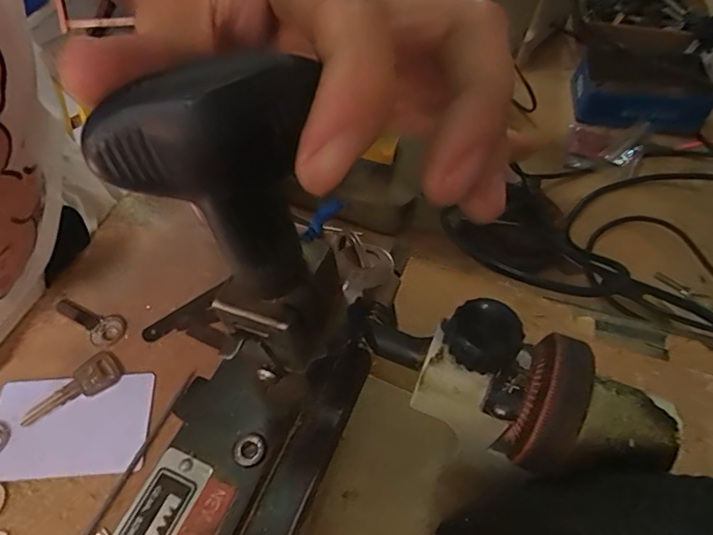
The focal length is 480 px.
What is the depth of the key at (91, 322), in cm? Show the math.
Edges: (55, 308), (126, 330)
Physical span ~ 4.6 cm
Span in the image = sqrt((126 - 55)**2 + (330 - 308)**2) = 74 px
Distance = focal length * physical span / span in the image = 480 * 4.6 / 74 = 29.8 cm
